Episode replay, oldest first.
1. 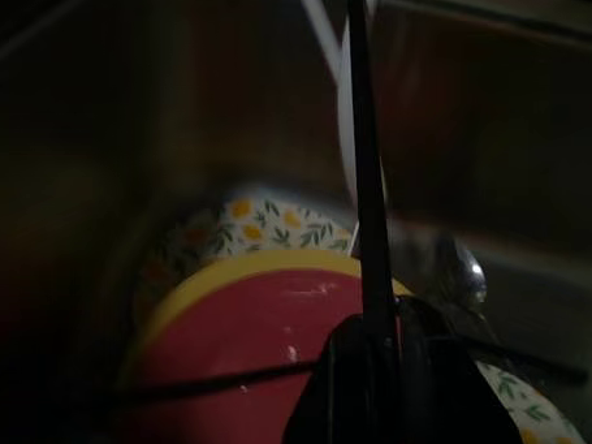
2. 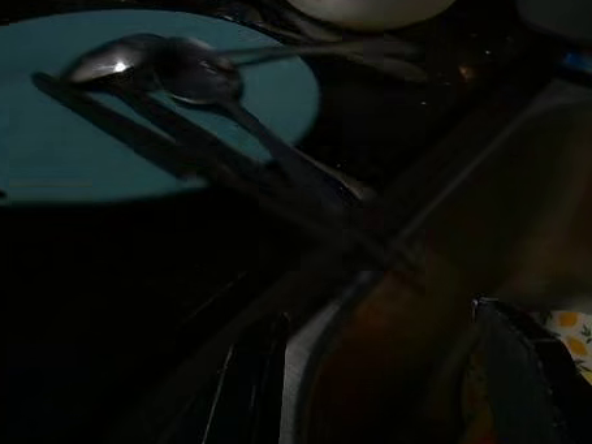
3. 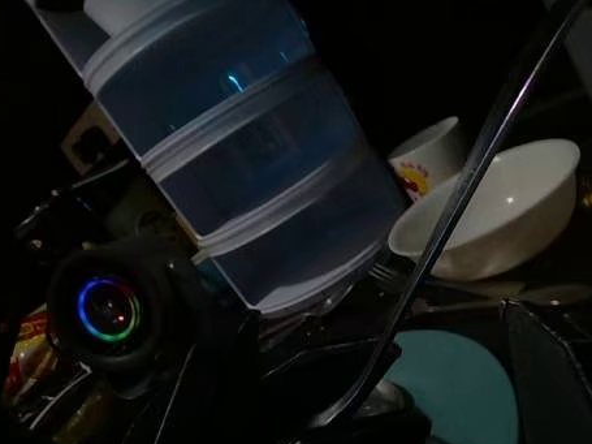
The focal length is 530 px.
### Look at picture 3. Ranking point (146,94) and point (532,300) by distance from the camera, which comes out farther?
Point (146,94)

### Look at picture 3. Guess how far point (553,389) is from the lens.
8.0 centimetres

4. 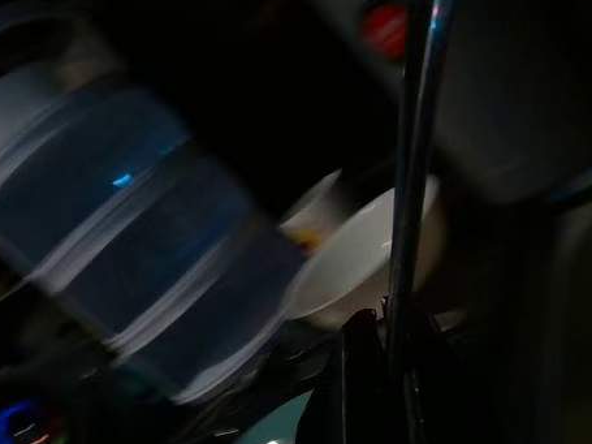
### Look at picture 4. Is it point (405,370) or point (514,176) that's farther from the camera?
Point (514,176)

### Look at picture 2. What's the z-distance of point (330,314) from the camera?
19.4 centimetres

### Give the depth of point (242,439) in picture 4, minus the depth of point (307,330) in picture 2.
20.5 centimetres

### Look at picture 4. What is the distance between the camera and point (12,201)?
53.4 centimetres

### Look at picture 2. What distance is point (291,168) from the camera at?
21.4 centimetres

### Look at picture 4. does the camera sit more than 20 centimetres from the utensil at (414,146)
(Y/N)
N

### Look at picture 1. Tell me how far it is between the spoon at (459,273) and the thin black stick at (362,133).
28.4 centimetres

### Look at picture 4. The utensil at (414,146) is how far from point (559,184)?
35.0 centimetres

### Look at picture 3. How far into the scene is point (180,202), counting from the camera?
56.9 centimetres

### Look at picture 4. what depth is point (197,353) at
57.4 centimetres

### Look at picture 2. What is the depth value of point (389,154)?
23.5 centimetres

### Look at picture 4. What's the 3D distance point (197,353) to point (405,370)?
52.2 centimetres

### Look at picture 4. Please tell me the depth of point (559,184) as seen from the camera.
37.1 centimetres

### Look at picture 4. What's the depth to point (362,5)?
35.6 centimetres

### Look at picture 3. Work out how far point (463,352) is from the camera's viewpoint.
28.8 centimetres

